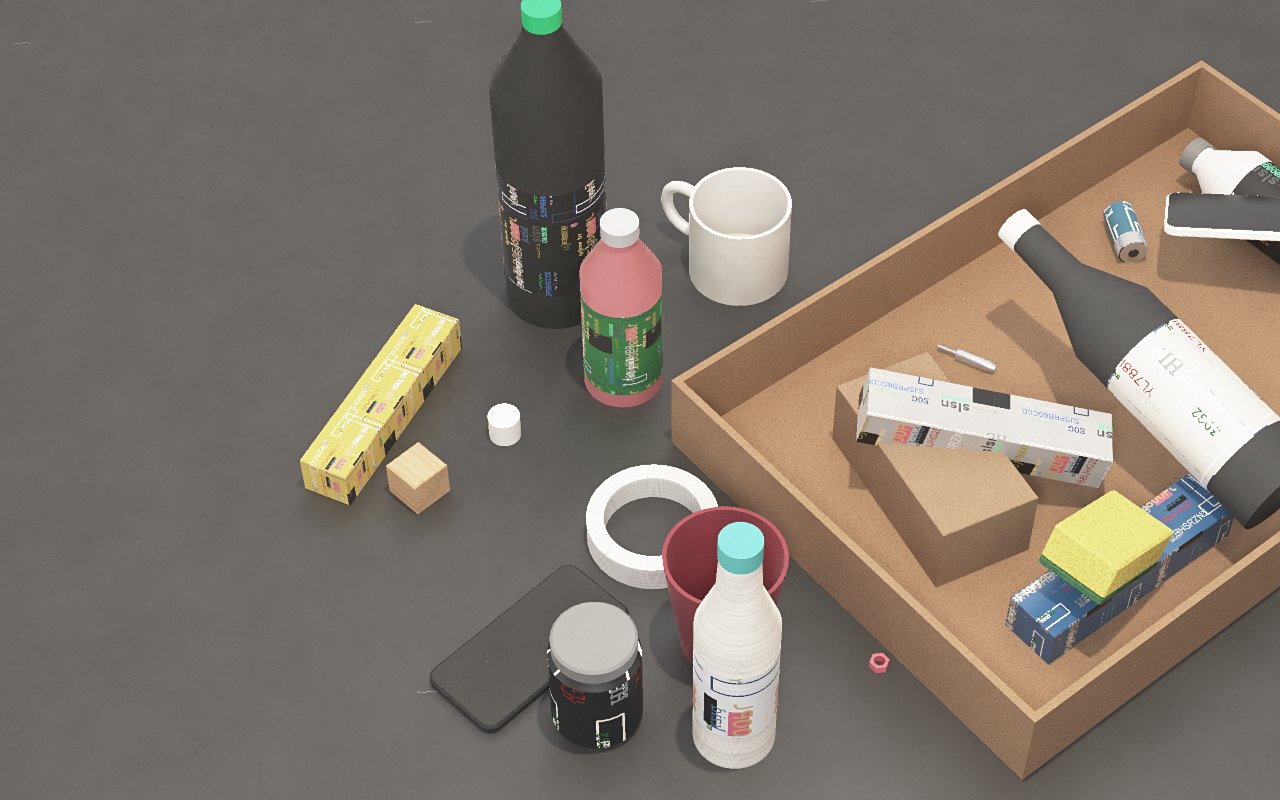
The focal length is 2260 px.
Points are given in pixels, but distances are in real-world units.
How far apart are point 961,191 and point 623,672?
2.107 ft

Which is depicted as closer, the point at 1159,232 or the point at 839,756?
the point at 839,756

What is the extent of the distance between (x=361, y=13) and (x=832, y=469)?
70.6 centimetres

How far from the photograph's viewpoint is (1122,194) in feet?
6.525

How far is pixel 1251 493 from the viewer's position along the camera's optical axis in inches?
65.32

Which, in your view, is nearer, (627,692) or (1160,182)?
(627,692)

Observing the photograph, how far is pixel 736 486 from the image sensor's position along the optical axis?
5.762ft

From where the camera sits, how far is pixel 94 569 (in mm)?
1739

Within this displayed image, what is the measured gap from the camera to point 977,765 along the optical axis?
1.616m

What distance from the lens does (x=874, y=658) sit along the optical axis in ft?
5.478

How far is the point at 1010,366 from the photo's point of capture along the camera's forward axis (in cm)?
185.9

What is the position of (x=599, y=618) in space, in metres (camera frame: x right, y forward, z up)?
(-0.028, 1.583, -0.153)

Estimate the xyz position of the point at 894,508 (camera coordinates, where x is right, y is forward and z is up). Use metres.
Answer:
(0.196, 1.737, -0.083)

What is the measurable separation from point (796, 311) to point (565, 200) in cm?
20.4

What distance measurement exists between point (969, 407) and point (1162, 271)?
0.309m

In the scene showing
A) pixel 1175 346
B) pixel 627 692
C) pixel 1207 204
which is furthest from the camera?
pixel 1207 204

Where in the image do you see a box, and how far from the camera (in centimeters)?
[381,405], 179.6 centimeters

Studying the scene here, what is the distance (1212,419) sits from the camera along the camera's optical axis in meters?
1.675
